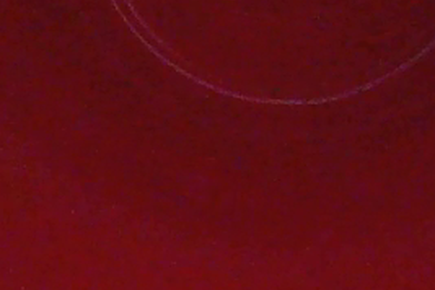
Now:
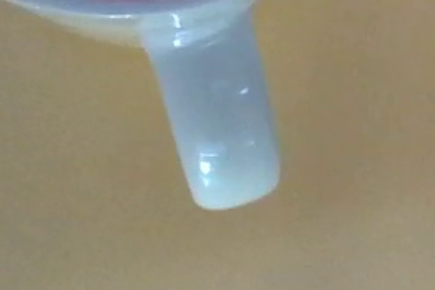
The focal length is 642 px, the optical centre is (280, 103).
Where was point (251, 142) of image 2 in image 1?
out of view
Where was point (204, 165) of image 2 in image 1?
out of view
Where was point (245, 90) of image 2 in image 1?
out of view
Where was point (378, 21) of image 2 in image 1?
out of view
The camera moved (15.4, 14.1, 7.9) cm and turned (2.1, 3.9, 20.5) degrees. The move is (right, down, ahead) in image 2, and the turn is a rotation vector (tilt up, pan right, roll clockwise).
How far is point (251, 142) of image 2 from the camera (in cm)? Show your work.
Match in image 1: out of view, so can't triangulate
Depth ≈ 9.7 cm
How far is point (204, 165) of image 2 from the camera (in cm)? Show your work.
Match in image 1: out of view, so can't triangulate
Depth ≈ 9.7 cm
